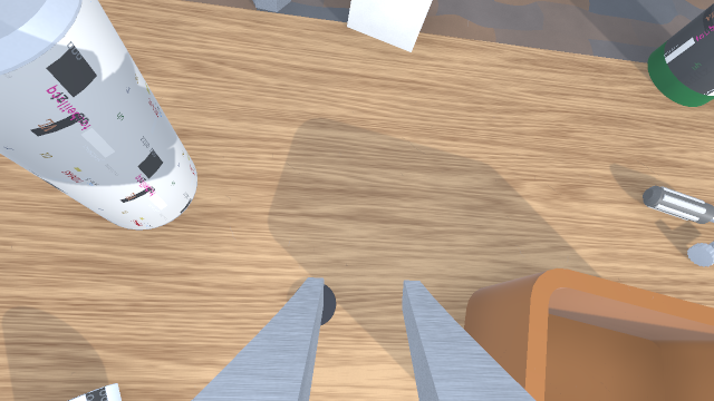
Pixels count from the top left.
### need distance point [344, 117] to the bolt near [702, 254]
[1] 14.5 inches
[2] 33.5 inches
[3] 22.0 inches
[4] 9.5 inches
[4] 9.5 inches

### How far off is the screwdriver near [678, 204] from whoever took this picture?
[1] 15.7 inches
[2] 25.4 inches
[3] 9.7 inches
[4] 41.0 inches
[3] 9.7 inches

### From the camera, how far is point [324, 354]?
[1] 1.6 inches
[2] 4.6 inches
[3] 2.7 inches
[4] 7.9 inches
[4] 7.9 inches

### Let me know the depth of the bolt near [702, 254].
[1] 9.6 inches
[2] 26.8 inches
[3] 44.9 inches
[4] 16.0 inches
[1] 9.6 inches

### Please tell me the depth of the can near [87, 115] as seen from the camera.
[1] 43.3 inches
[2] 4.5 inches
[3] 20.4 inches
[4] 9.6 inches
[2] 4.5 inches

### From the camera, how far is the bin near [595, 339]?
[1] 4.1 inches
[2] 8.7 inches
[2] 8.7 inches

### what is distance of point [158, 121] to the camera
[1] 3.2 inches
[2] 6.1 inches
[2] 6.1 inches

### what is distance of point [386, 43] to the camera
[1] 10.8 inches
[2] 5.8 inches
[1] 10.8 inches

